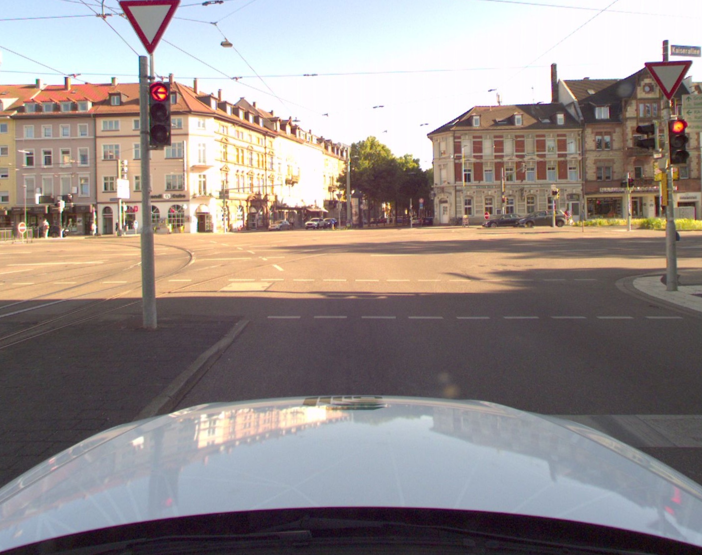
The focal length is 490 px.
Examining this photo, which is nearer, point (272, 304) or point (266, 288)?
point (272, 304)

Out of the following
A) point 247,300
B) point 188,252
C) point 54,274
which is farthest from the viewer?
point 188,252

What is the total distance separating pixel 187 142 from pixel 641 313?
56347 millimetres

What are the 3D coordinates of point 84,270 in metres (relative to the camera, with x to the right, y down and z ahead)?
(-7.58, -0.22, 13.65)

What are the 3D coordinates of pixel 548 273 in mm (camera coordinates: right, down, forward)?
(4704, -124, 11833)

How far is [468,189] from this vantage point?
5692 centimetres

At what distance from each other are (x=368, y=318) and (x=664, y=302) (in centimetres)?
504

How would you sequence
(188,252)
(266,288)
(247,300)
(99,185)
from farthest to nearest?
(99,185)
(188,252)
(266,288)
(247,300)

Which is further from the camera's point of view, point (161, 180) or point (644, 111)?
point (644, 111)

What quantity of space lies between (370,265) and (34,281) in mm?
8373

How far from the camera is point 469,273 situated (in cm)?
1191

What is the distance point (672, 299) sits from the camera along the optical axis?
335 inches

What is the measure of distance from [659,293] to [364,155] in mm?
61163

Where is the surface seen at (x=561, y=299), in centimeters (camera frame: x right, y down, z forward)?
(362, 34, 865)

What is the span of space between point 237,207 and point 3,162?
28152mm

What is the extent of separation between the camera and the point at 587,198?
5729 centimetres

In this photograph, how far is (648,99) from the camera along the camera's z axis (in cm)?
5540

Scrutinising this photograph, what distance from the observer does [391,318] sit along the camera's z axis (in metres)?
7.13

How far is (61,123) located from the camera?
182 feet

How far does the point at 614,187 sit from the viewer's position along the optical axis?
181 ft

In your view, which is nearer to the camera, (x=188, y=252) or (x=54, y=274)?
(x=54, y=274)

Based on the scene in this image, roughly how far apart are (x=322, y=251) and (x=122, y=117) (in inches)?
1924

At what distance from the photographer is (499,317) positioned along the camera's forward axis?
724 cm
